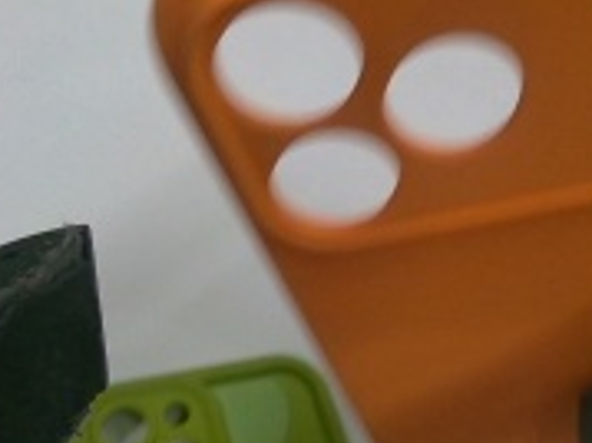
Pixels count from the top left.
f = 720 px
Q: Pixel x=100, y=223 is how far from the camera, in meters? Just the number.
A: 0.261
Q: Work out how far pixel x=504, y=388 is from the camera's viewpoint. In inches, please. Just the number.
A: 5.1
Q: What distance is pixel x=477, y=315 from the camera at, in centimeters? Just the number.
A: 11.7
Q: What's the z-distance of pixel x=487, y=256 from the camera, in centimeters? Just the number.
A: 10.8
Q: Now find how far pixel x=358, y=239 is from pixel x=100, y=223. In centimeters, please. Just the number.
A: 17.2
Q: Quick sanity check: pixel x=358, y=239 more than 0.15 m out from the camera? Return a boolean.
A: false
